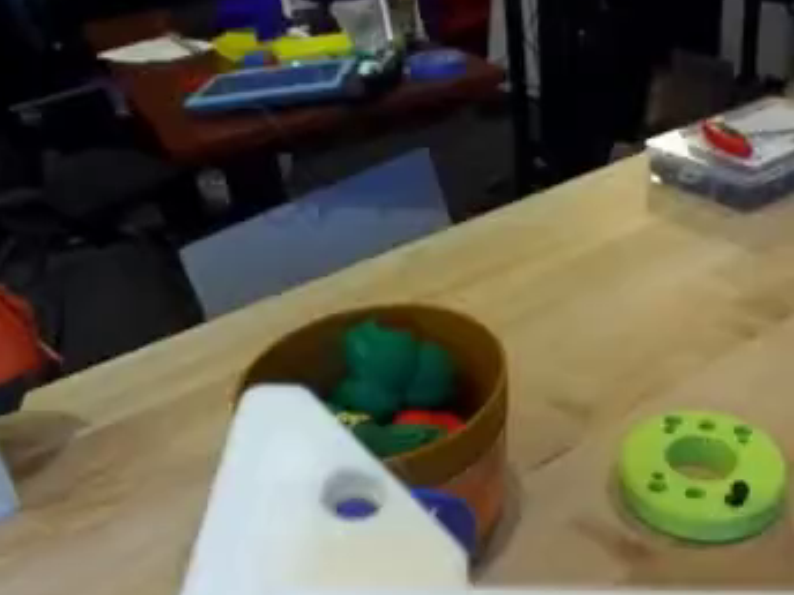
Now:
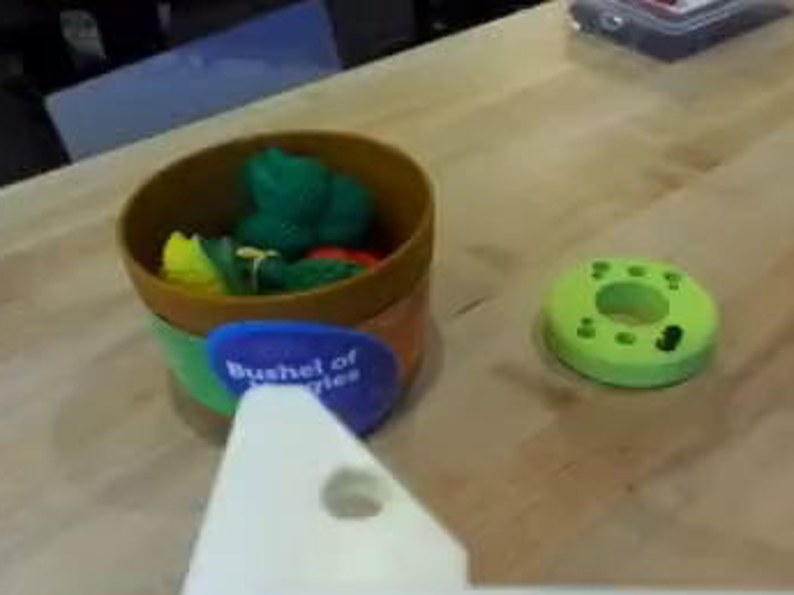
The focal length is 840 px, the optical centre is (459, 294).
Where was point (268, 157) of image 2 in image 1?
[365, 330]
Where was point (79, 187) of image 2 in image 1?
[206, 346]
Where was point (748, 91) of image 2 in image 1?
out of view
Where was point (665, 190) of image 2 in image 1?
[739, 340]
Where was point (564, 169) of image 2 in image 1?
[642, 321]
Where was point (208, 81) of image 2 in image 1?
[323, 229]
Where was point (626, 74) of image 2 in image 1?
[704, 226]
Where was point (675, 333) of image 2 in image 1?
[742, 488]
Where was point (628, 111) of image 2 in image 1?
[705, 262]
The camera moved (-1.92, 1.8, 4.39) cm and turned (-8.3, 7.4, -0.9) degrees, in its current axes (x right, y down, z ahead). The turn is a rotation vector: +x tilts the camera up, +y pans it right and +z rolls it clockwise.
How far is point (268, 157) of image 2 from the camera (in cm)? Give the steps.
Match in image 1: (365, 330)
Lens distortion: small
With the camera's turn undone = (365, 330) rotated by (8.3, -7.4, 0.9) degrees = (252, 205)
Shift in y = 205 - 157 = 48 px
Pixels from centre = 205 - 294 = -89 px
Depth = (focal length * move down - pixels from centre * move ahead) / shift = (840 * 1.8 - (-89) * 4.39) / 48 = (1512 - (-390.71)) / 48 = 1902.71 / 48 = 39.6 cm
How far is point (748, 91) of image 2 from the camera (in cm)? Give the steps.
Match in image 1: out of view, so can't triangulate
Depth: about 67.7 cm
